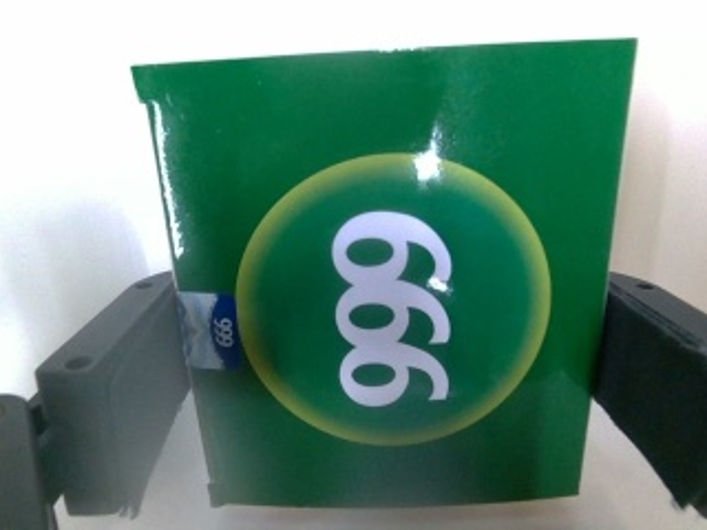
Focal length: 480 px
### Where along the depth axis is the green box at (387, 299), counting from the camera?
8.2 cm.

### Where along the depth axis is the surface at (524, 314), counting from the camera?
8.3 cm.

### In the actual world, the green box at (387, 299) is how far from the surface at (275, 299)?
1.9 cm.

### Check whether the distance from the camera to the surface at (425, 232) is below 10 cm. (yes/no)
Yes.

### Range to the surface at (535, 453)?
9.2 cm.

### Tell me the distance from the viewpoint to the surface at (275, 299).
8.2 cm.

